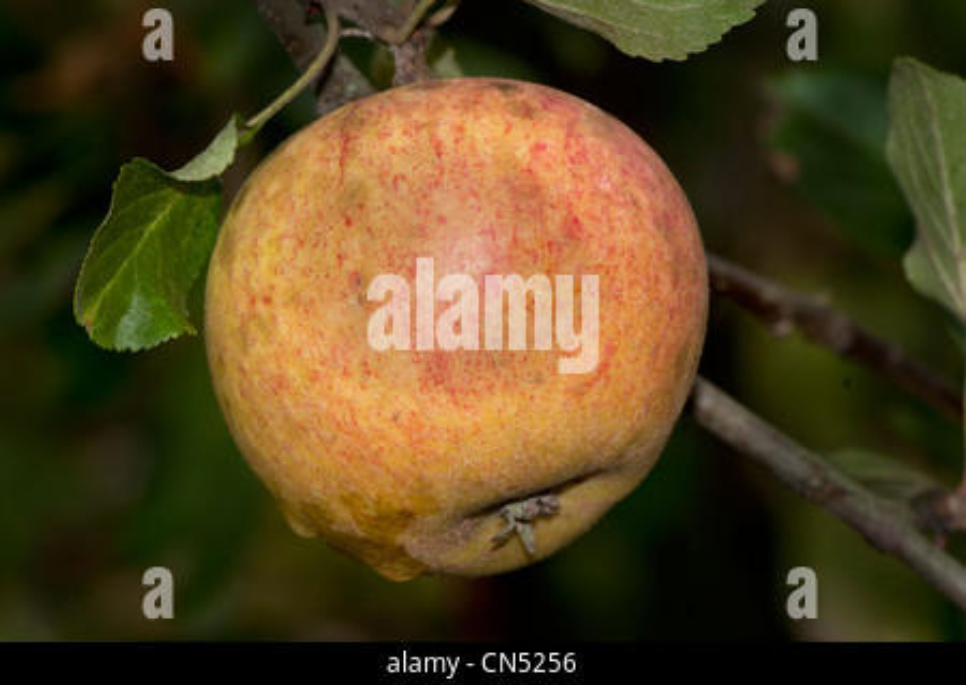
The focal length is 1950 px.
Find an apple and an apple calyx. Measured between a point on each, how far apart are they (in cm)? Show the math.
Apple: at (456, 323), depth ≈ 26.9 cm
Apple calyx: at (527, 518), depth ≈ 30.1 cm
Gap across the image ≈ 3.2 cm
Depth gap = 30.1 - 26.9 = 3.2 cm
Total distance = √(gap across the image² + depth gap²) = √(3.2² + 3.2²) = 4.5 cm
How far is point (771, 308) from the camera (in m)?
0.397
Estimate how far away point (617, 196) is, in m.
0.281
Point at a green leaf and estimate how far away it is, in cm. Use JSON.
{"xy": [147, 256], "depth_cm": 29.2}
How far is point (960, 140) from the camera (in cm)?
34.9
